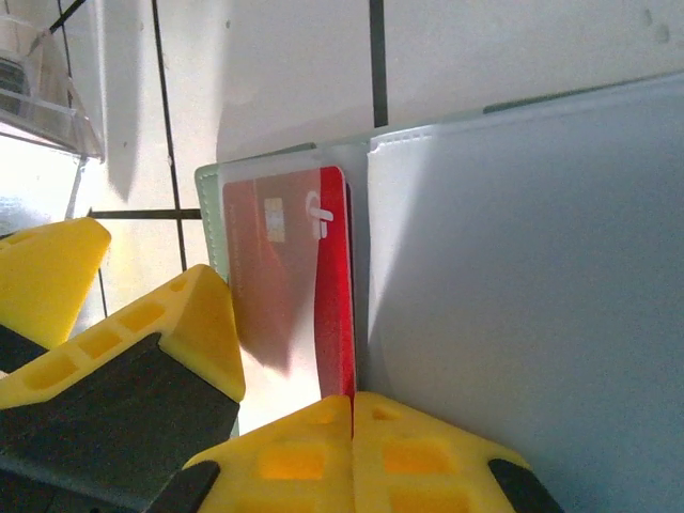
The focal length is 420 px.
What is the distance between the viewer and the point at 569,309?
0.236ft

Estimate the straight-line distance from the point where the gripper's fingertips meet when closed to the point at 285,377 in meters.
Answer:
0.031

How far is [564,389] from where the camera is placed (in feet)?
0.245

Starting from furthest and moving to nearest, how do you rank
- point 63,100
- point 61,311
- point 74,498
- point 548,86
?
point 63,100, point 61,311, point 74,498, point 548,86

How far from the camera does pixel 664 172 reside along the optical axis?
0.200 feet

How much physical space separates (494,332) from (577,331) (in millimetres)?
15

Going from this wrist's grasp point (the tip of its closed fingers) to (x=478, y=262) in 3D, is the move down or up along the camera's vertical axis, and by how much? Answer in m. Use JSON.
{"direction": "up", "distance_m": 0.034}

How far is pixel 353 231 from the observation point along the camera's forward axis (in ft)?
0.329

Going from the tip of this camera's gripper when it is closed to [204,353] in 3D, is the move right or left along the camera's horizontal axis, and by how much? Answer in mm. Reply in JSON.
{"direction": "left", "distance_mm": 37}

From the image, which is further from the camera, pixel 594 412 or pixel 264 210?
pixel 264 210

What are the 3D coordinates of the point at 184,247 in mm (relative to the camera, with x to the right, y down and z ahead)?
(-62, -5, 166)

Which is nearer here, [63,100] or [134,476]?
[134,476]

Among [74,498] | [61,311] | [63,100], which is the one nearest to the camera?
[74,498]

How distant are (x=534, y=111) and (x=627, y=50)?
0.015 metres

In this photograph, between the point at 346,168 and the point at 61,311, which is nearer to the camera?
the point at 346,168

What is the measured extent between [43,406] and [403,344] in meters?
0.077

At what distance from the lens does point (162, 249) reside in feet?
0.589

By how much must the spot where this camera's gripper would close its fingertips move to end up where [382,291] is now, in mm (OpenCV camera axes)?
(7, -27, 5)

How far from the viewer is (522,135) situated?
7.3 cm

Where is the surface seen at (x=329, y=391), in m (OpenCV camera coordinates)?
(-0.003, 0.032, 0.105)

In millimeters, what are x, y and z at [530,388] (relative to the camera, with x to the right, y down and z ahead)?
(35, 24, 79)

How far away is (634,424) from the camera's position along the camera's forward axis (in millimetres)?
68

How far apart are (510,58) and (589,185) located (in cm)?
2.7

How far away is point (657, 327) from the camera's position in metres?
0.064

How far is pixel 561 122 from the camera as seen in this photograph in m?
0.069

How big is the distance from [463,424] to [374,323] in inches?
1.14
